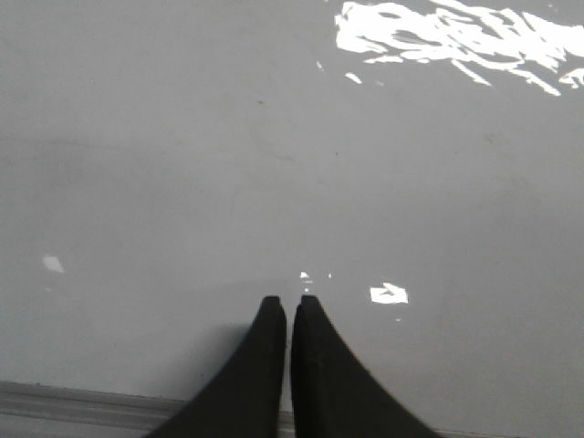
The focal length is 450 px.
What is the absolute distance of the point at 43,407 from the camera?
5.22 inches

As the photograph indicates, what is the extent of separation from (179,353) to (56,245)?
51mm

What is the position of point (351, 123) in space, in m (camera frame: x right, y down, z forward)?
(0.020, -0.026, 0.151)

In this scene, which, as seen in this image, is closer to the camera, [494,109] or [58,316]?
[58,316]

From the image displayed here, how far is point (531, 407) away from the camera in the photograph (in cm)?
14.4

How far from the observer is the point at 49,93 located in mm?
149

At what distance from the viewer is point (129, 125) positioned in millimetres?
149

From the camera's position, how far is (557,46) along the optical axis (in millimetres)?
163

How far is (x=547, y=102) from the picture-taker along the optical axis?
160 mm

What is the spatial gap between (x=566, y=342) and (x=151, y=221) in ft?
0.455

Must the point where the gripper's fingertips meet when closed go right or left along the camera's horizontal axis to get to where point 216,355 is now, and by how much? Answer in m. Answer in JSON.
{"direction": "left", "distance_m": 0.023}

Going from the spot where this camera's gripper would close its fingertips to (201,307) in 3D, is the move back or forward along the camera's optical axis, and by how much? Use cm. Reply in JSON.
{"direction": "forward", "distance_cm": 2.5}

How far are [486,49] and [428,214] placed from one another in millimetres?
64

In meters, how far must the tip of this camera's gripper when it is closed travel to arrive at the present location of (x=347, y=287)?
0.033

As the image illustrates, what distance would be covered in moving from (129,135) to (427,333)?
116 millimetres

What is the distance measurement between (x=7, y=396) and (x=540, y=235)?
0.569ft

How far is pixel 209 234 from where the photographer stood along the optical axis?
144 mm

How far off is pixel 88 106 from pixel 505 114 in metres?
0.141

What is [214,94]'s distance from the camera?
0.150 metres

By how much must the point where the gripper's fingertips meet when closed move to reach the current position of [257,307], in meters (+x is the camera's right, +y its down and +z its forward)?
(-0.011, 0.001, 0.026)

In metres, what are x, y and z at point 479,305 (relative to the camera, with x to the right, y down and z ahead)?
(0.061, 0.034, 0.147)

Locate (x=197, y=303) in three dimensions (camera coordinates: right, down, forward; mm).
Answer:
(-30, 32, 142)

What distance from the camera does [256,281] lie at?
0.143 metres
